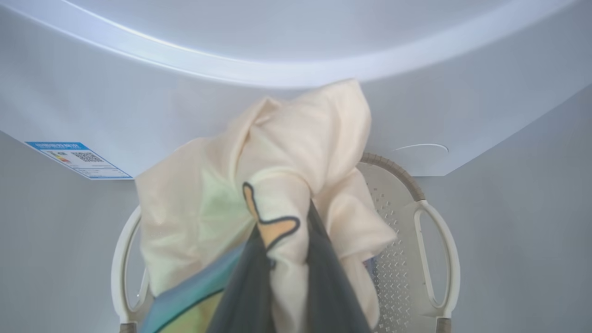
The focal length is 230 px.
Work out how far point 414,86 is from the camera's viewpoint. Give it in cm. approximately 20.4 cm
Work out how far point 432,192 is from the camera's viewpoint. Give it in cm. approximately 40.9 cm
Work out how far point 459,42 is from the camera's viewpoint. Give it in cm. approximately 17.1 cm
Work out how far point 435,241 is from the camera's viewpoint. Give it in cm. approximately 37.0 cm
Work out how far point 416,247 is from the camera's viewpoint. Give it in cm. approximately 25.6 cm
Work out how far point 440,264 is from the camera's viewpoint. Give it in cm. approximately 35.6 cm
